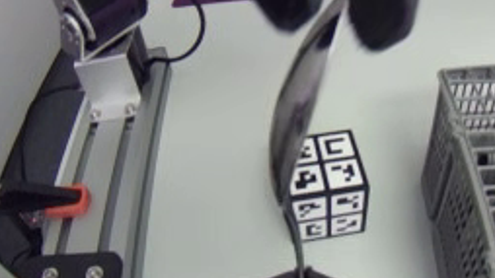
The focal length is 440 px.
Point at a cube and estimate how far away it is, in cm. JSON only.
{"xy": [328, 179], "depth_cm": 31.8}
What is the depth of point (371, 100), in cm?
46.5
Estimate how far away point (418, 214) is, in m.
0.367
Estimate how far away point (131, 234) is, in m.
0.328
